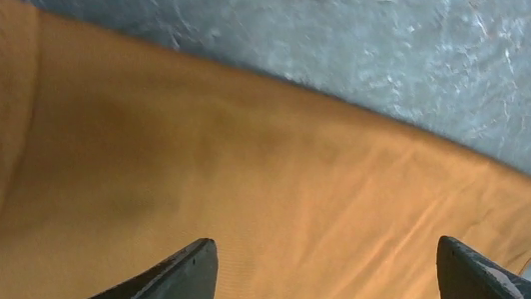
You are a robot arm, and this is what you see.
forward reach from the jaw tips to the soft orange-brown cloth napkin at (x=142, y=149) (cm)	1.8
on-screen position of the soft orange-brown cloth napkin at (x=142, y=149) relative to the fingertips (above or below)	above
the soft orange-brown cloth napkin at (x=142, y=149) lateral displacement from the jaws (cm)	5.9 left
